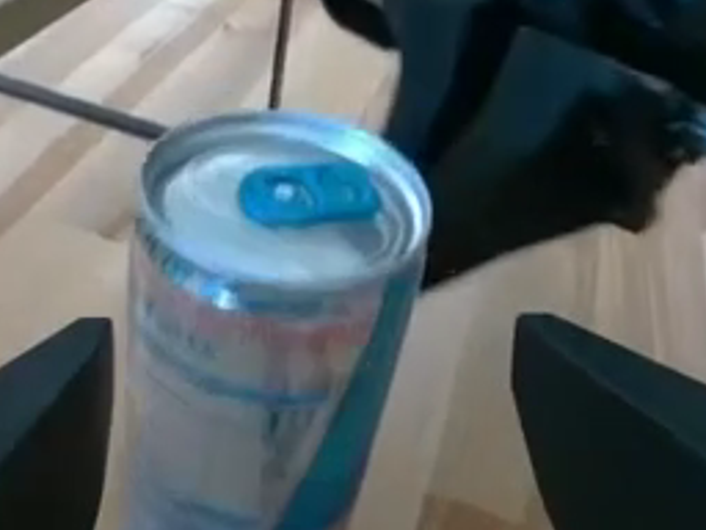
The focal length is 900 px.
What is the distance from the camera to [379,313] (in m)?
0.141

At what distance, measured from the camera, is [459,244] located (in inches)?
8.14

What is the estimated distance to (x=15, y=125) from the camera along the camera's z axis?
395 millimetres

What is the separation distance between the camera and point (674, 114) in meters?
0.197

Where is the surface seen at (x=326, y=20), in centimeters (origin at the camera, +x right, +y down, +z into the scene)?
(-1.7, -14.9, 54.0)

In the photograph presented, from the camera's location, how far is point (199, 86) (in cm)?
45.2

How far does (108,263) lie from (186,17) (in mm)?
233

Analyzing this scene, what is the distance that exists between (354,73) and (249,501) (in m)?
0.368

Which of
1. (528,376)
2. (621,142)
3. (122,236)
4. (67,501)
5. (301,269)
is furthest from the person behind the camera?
(122,236)

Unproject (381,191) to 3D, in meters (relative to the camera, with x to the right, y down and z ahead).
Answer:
(0.004, -0.012, 0.148)

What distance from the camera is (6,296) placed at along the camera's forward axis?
0.310m

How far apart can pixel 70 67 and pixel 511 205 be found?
31.3 cm

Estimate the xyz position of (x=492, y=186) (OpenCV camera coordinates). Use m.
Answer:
(0.030, -0.017, 0.200)

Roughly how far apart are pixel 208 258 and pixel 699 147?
0.412 feet

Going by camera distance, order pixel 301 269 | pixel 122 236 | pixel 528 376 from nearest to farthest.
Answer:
1. pixel 528 376
2. pixel 301 269
3. pixel 122 236

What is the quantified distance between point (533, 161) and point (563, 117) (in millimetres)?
12

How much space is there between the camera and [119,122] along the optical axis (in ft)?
1.349

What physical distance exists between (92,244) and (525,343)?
263mm

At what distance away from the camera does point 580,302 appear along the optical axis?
0.367 meters

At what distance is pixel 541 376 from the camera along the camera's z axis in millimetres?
102

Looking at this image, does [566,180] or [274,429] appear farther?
[566,180]

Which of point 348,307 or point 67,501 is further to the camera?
point 348,307

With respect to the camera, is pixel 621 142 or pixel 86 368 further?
pixel 621 142
